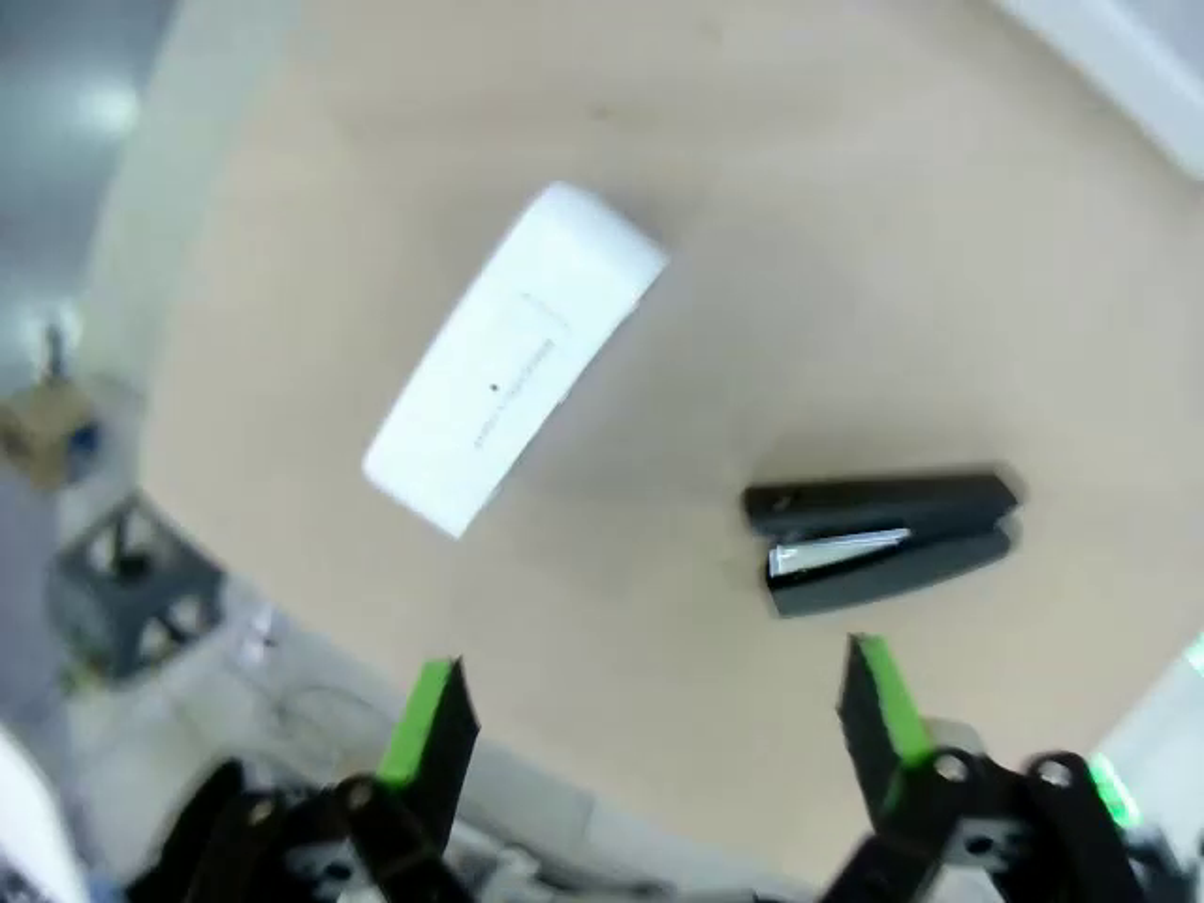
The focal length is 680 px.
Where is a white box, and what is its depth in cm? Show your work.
Location: (512, 358)
Edge pixels: (449, 314), (562, 399)
Size in pixels = √((562 - 449)² + (399 - 314)²) = 141 px
Real size ≈ 4.9 cm
Depth = focal length · real size / size in pixels = 680 · 4.9 / 141 = 23.6 cm
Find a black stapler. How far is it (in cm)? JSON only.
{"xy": [881, 544], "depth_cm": 27.6}
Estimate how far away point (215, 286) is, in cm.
30.9
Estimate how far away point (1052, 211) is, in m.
0.239
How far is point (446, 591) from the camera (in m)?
0.347
